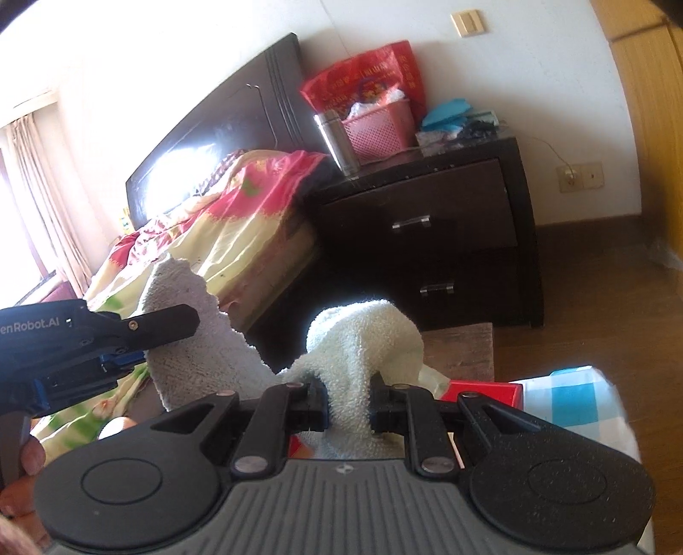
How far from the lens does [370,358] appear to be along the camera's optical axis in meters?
0.116

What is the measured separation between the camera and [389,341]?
4.87 inches

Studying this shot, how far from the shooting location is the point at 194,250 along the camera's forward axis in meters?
0.743

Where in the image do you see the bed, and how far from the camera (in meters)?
(239, 222), 0.753 meters

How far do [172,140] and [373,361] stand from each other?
1636 millimetres

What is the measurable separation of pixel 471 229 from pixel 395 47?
2.023ft

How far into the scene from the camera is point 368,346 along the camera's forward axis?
119mm

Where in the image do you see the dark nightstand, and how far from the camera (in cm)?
(448, 222), 65.5 cm

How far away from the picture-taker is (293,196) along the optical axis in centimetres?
74.5

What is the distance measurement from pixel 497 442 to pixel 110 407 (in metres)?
0.505

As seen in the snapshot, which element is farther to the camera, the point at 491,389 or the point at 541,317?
the point at 541,317

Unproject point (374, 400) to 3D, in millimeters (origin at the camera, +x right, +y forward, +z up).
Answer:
(10, 96, -32)

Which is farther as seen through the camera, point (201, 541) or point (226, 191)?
point (226, 191)

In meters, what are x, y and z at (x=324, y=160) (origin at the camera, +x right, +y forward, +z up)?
(-0.054, 0.822, 0.376)

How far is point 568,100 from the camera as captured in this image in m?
0.636

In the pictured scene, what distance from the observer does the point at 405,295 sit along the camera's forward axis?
830mm

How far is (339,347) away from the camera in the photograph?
12.0 cm

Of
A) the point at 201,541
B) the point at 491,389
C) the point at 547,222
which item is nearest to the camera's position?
the point at 201,541

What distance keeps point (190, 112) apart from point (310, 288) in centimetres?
106.8
